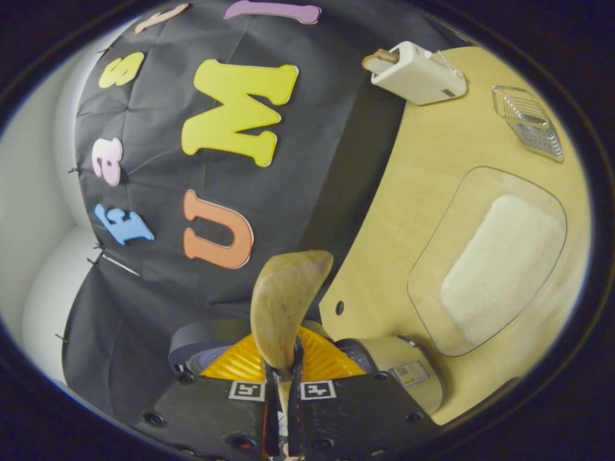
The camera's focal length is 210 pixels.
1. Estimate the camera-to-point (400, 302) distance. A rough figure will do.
Maybe 44 cm.
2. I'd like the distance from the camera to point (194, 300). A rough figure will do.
Its depth is about 89 cm.
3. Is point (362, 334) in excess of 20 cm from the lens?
yep
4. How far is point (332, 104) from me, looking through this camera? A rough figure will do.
It's 49 cm away.
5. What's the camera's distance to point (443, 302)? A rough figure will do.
Point (443, 302) sits about 32 cm away.
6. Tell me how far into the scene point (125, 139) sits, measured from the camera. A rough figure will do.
It's about 47 cm away.
